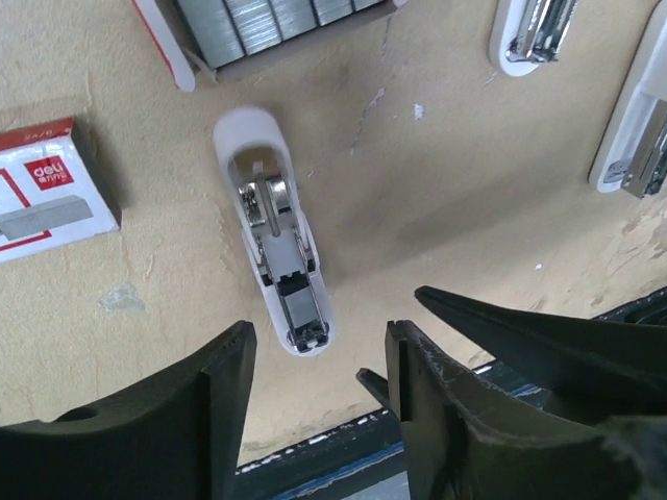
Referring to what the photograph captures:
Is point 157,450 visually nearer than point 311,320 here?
Yes

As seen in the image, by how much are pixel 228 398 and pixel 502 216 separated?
0.646 feet

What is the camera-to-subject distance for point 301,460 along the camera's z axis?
33.6cm

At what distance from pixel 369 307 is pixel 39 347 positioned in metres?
0.16

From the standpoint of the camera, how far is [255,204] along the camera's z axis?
164 millimetres

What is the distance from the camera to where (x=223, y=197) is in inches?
7.25

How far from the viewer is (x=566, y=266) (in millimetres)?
314

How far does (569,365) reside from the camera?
0.15 meters

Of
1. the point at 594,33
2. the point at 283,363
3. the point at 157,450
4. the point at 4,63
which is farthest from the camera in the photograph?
the point at 283,363

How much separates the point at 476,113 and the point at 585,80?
62mm

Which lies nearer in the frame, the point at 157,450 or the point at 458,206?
the point at 157,450

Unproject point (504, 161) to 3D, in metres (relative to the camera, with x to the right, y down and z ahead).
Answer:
(0.089, -0.046, 0.228)

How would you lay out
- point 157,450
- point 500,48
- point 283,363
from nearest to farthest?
point 157,450 < point 500,48 < point 283,363

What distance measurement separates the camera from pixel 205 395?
0.09 m

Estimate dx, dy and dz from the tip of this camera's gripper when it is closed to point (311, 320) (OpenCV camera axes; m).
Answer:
(-0.008, 0.005, 0.051)

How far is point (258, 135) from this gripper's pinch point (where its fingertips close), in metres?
0.07

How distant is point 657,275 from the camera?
37.9cm

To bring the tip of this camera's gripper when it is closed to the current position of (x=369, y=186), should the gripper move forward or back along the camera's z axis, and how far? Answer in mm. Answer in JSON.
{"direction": "forward", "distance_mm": 59}

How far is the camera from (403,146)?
0.20 metres

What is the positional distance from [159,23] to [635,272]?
38.8cm

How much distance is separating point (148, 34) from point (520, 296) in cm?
27.8

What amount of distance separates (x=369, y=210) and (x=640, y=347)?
123mm

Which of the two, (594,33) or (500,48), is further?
(594,33)

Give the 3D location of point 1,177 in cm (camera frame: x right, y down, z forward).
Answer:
(-9.8, -2.1, 13.6)

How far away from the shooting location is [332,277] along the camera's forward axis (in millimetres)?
235

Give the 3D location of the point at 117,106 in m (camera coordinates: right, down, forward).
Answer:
(-0.071, -0.047, 0.150)

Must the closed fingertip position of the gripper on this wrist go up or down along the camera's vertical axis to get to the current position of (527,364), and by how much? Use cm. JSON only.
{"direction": "down", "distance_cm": 2.0}
